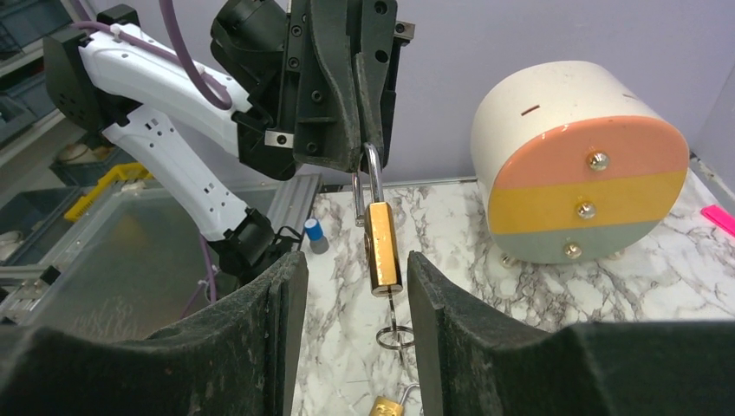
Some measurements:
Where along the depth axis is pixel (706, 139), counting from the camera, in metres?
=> 0.679 metres
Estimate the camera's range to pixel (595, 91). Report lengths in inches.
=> 17.5 inches
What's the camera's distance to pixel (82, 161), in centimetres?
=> 233.6 centimetres
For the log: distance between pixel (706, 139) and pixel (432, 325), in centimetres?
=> 85.9 centimetres
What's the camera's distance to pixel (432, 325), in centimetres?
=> 8.5 centimetres
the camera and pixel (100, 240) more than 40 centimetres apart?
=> yes
